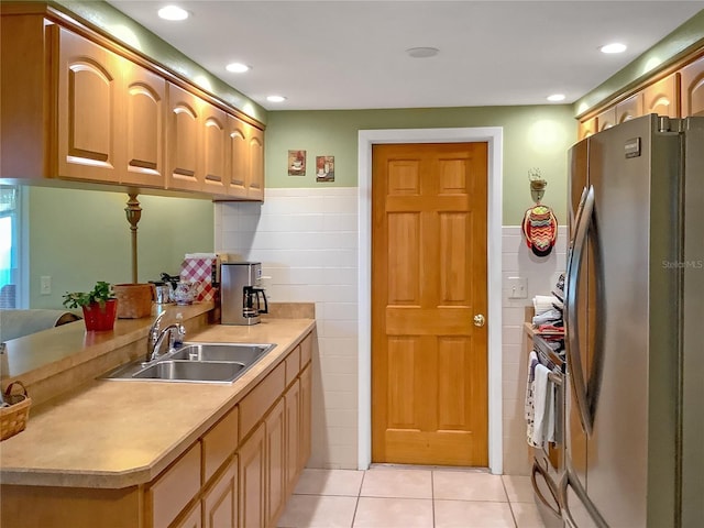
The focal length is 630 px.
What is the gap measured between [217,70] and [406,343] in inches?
79.2

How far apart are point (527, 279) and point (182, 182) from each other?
214 centimetres

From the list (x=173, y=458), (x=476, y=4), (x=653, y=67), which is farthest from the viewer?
(x=653, y=67)

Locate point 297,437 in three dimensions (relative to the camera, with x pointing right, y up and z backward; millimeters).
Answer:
(-295, -940, -3393)

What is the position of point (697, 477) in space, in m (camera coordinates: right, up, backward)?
(0.93, -0.57, -1.68)

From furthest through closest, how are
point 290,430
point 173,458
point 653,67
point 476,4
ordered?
point 290,430, point 653,67, point 476,4, point 173,458

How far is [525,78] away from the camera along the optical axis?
312cm

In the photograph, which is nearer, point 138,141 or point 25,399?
point 25,399

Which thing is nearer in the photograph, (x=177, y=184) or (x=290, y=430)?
(x=177, y=184)

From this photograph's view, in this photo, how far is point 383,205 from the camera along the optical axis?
13.0ft

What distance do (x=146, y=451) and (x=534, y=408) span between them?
203cm

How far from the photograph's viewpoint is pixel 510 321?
12.5 ft

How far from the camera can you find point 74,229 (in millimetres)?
4105

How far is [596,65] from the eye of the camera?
9.41 ft

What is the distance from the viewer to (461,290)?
393 centimetres

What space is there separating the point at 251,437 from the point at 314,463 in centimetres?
162

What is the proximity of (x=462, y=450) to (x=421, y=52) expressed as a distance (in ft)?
8.25

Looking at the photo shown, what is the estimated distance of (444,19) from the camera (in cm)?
224

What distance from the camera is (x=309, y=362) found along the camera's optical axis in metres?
3.79

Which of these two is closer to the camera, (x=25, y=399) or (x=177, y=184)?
(x=25, y=399)

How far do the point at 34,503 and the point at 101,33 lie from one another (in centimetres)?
142

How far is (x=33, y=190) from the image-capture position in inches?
166

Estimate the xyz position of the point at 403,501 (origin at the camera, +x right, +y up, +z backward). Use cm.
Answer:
(29, -133, -350)
